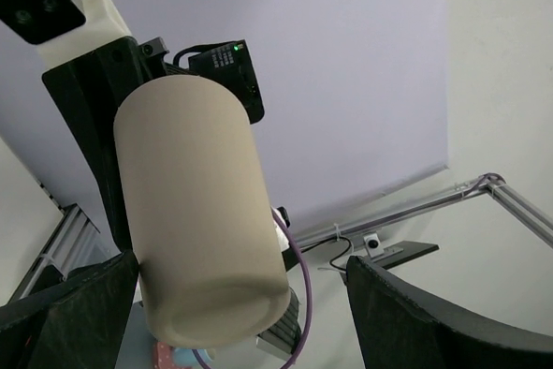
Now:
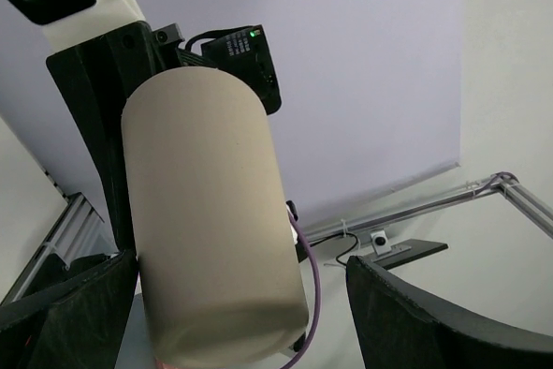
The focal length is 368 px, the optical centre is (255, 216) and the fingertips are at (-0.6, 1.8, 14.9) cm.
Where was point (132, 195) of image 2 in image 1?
[127, 197]
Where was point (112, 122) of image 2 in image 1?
[105, 130]
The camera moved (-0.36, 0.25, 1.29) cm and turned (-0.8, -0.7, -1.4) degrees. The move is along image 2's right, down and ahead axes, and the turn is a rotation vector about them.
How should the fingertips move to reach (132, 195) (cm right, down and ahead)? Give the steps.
Same point in image 1: (127, 197)
Lens distortion: small
With the camera's turn undone = (127, 197) rotated by (0.8, 0.7, 1.4) degrees = (132, 189)
Disparity in y = 189 − 195 = -6 px, too small to triangulate
Estimated depth ≈ 15.5 cm
Right of the camera = (x − centre x) × depth ÷ focal length = (132 − 255) × 15.5 ÷ 368 = -5.2 cm
Down from the camera = (y − centre y) × depth ÷ focal length = (195 − 216) × 15.5 ÷ 368 = -0.9 cm
Offset = (right, down, depth) − fingertips = (-5.2, -0.9, 15.5) − (-0.6, 1.8, 14.9) = (-4.6, -2.7, 0.6) cm
Between the fingers? no
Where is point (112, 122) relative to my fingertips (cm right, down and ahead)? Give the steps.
Same point in image 1: (105, 130)
Lens distortion: small
With the camera's turn undone = (105, 130) rotated by (0.8, 0.7, 1.4) degrees = (112, 121)
Disparity in y = 121 − 122 = -1 px, too small to triangulate
Estimated depth ≈ 20.1 cm
Right of the camera = (x − centre x) × depth ÷ focal length = (112 − 255) × 20.1 ÷ 368 = -7.8 cm
Down from the camera = (y − centre y) × depth ÷ focal length = (122 − 216) × 20.1 ÷ 368 = -5.1 cm
Offset = (right, down, depth) − fingertips = (-7.8, -5.1, 20.1) − (-0.6, 1.8, 14.9) = (-7.2, -6.9, 5.2) cm
Between the fingers? no
